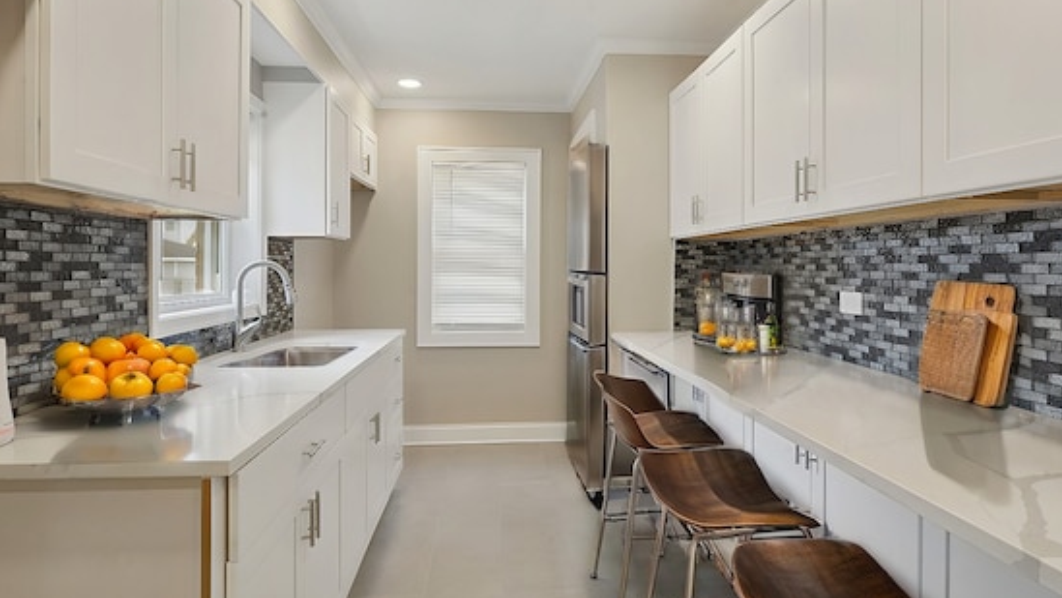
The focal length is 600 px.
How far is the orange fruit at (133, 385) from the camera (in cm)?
140.2
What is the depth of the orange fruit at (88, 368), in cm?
138.8
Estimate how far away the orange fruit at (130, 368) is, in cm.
143.8
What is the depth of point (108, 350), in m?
1.46
